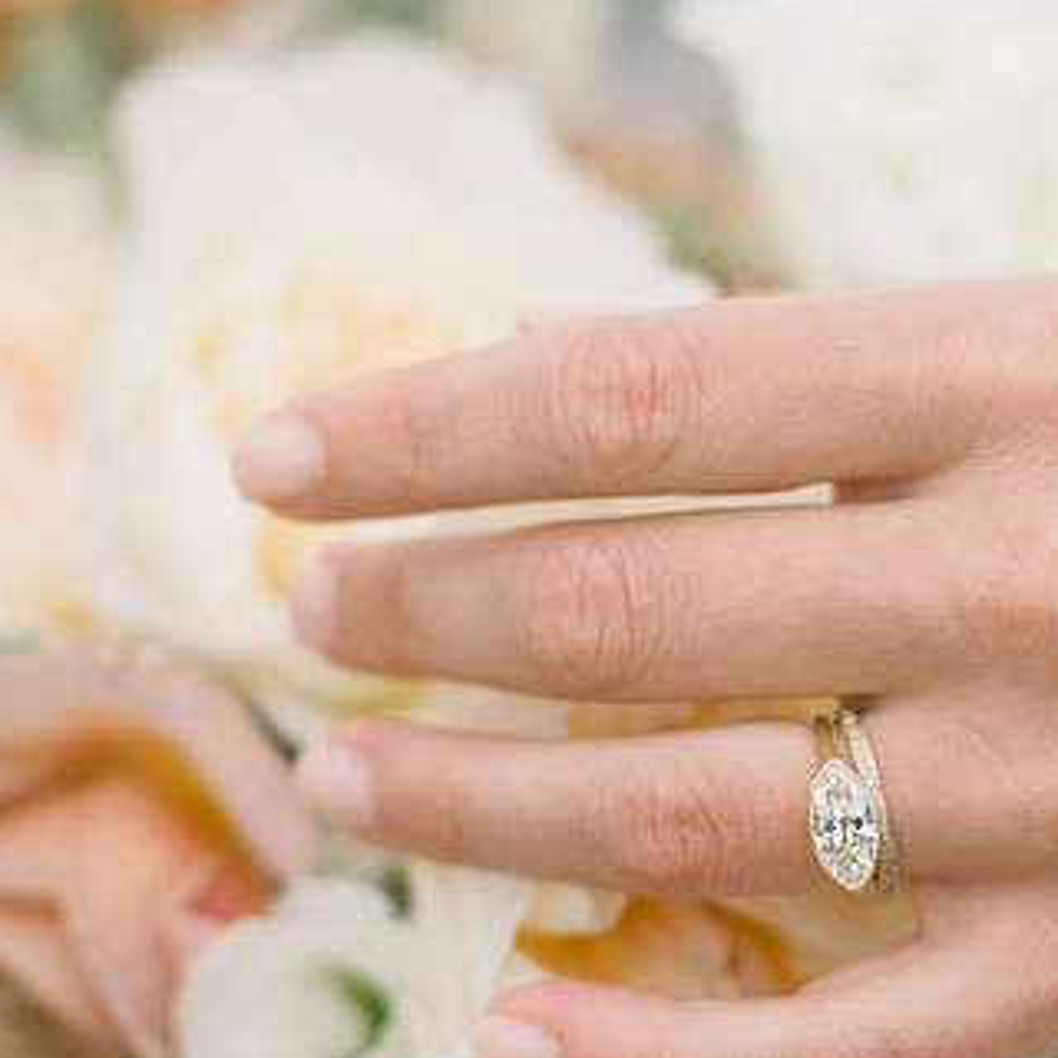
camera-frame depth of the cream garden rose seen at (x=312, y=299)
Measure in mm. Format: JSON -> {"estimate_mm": 326}
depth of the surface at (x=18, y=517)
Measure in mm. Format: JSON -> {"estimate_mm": 339}
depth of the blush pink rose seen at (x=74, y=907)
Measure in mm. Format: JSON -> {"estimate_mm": 305}
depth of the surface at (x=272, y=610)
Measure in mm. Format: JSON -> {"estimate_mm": 315}
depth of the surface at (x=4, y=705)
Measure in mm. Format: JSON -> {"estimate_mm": 306}
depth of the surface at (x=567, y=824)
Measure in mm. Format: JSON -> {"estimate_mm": 293}
